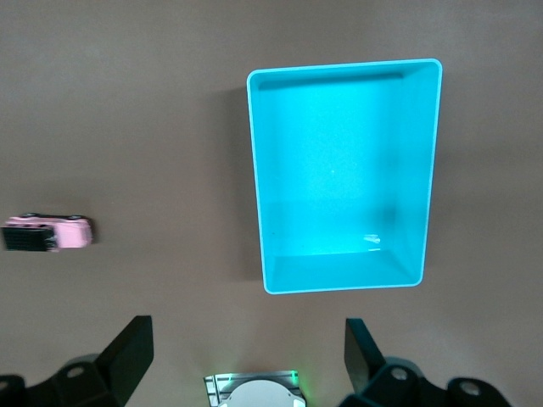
please estimate depth for the spot at pixel [336, 100]
(in metres)
about 0.503 m
Give me the range from the camera to the spot at pixel [128, 293]. (in metres)
about 0.616 m
Which is nearest the camera out of the spot at pixel [418, 365] and the spot at pixel [260, 224]?
the spot at pixel [260, 224]
